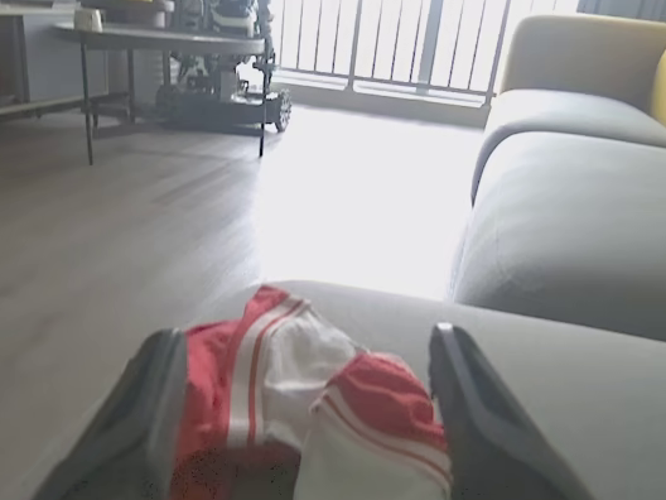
Find the depth of point (x=423, y=128). Give it in cm. Just the number.
343
Along the viewing direction, how far away is point (x=49, y=373) (cm)? Just the number.
106
Estimate the distance from the camera to the garment at pixel (x=314, y=445). Give it in cm. Just the number.
30
Give me the direct distance from the garment at pixel (x=314, y=445) to point (x=423, y=128). Give it in cm. Just the number.
326
How distant is point (x=126, y=230) from point (x=247, y=150) (cm)? Just the number.
101
